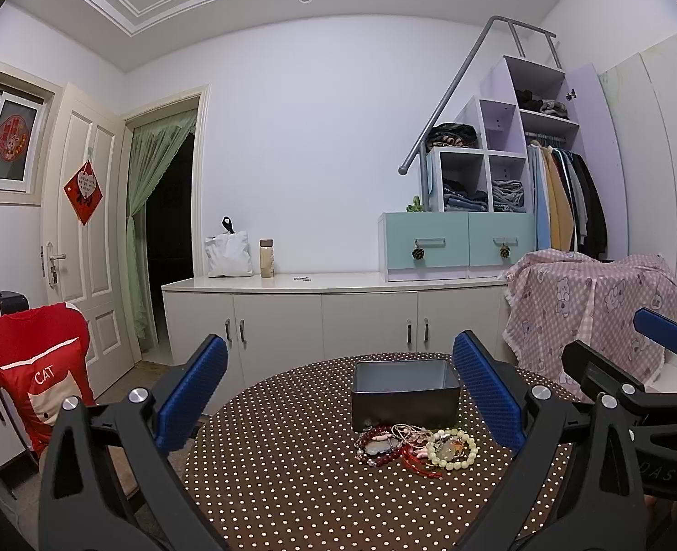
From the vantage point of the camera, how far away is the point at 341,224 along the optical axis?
1.49 m

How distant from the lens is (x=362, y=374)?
1.371 ft

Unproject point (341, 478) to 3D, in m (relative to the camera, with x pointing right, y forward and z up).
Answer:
(0.002, 0.250, -0.221)

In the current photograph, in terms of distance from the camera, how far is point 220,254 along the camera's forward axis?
142.3 centimetres

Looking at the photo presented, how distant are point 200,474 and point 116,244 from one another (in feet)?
6.96

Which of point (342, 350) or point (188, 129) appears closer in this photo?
point (342, 350)

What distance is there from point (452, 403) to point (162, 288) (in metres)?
1.26

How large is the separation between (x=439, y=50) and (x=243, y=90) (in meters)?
1.31

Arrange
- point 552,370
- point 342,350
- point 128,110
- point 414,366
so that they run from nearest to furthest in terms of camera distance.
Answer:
point 414,366, point 552,370, point 342,350, point 128,110

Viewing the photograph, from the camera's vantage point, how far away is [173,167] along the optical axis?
1.80m

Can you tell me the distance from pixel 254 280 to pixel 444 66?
170.6cm

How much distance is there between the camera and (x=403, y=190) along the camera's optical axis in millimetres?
1445

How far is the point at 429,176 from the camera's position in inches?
45.25

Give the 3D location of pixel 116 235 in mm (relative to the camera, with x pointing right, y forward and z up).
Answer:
(-1684, 1645, 261)

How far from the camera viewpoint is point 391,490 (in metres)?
0.23

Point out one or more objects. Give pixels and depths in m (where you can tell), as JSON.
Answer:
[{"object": "round table", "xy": [294, 474], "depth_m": 0.256}, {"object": "dark grey box", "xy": [405, 394], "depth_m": 0.320}, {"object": "pale green bead bracelet", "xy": [454, 449]}]

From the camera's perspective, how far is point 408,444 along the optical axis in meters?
0.29

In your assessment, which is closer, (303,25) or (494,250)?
(494,250)
